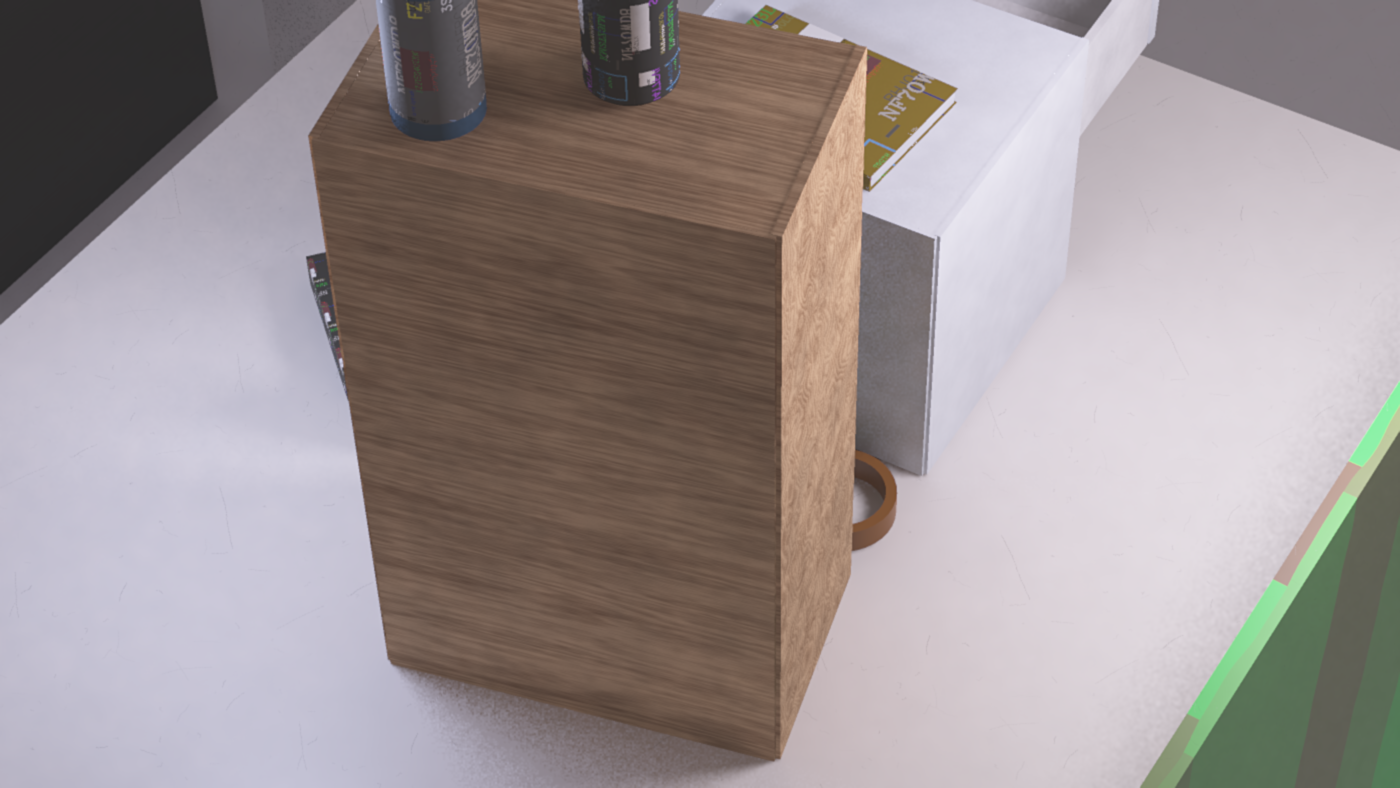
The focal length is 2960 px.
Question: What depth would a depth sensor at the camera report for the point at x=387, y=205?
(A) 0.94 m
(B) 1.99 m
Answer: B

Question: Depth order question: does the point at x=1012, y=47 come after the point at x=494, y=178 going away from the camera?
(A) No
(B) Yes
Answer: B

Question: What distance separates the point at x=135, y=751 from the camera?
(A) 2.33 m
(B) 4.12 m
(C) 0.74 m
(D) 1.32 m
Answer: A

